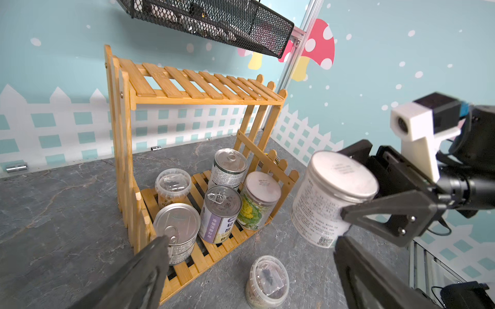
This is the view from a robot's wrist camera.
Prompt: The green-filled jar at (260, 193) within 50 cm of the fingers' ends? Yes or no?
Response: Yes

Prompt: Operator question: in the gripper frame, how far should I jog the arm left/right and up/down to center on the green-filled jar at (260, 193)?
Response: 2.1 cm to the right; 15.3 cm down

